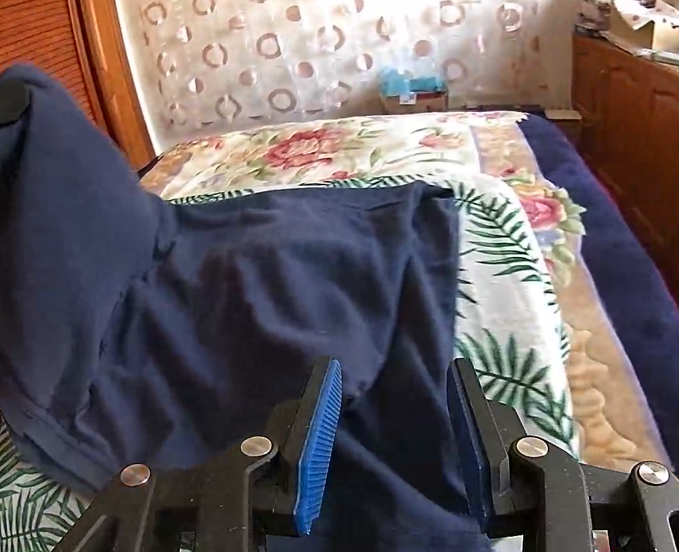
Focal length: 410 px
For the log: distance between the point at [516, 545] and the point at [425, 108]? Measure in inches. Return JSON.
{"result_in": 74.1}
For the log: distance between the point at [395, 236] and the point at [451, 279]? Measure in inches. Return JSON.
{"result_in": 2.2}
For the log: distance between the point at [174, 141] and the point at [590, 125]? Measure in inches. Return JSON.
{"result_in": 90.7}
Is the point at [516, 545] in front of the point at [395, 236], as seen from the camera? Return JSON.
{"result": true}
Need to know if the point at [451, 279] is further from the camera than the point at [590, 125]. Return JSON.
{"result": false}
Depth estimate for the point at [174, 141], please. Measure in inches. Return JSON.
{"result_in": 88.3}
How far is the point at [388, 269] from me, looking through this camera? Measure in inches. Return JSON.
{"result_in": 10.6}
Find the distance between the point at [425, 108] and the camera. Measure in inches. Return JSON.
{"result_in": 69.3}
